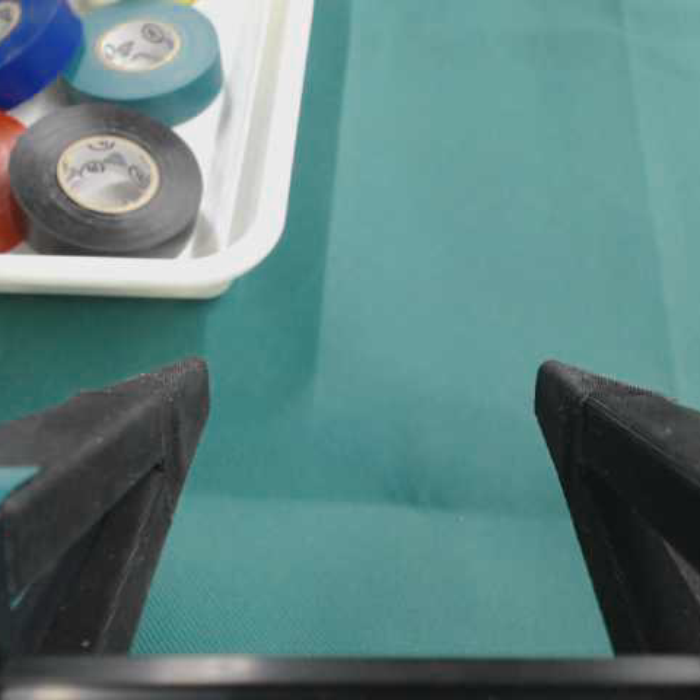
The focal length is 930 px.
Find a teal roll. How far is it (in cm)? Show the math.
Location: (148, 57)
Edges: (83, 41), (221, 76)
Size in the image = √((221 - 83)² + (76 - 41)²) = 142 px
Actual size ≈ 6.3 cm
Distance from the camera = focal length × actual size / size in the image = 930 × 6.3 / 142 = 41.3 cm
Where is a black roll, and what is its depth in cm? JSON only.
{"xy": [105, 181], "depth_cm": 37.9}
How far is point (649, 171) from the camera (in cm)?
39.2
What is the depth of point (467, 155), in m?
0.398
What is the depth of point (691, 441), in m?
0.112
